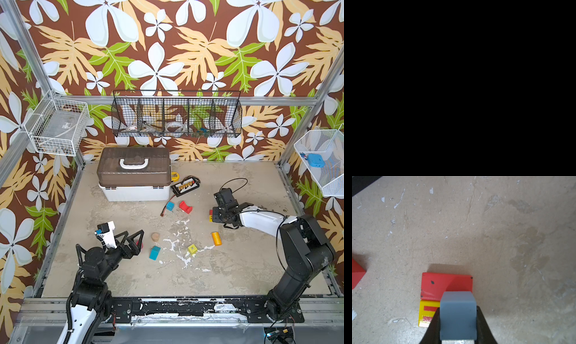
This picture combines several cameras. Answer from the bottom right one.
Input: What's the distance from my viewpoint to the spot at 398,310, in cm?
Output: 11.8
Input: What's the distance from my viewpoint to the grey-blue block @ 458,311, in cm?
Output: 7.8
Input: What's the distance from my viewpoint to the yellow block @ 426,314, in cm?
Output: 10.6
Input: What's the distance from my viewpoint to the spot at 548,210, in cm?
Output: 13.5
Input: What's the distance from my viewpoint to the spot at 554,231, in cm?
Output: 13.3
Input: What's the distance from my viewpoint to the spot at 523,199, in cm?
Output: 13.5
